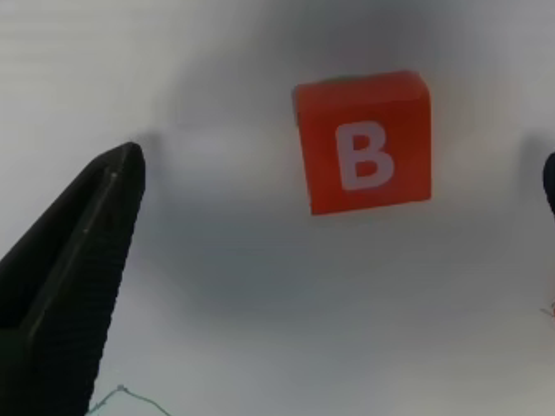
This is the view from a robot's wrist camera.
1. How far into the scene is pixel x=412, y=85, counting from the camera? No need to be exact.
12 cm.
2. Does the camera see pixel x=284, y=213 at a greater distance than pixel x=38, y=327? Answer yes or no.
Yes.
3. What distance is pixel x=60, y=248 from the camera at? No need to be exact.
10 cm.
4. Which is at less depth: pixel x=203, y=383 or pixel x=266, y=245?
Pixel x=266, y=245.
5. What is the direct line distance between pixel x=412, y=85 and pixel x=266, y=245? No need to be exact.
6 cm.
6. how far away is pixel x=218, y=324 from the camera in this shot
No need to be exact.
17 cm.
